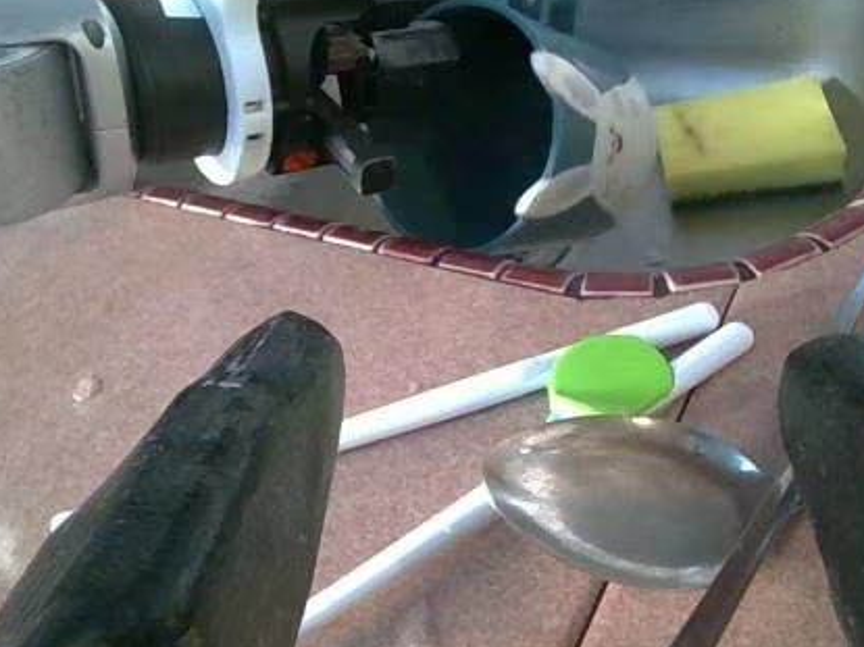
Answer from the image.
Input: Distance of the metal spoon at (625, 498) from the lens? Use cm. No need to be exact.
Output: 15 cm.
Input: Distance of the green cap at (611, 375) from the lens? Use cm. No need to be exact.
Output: 18 cm.
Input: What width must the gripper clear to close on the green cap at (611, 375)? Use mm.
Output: 26 mm.
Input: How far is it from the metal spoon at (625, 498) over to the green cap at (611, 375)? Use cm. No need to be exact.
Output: 3 cm.
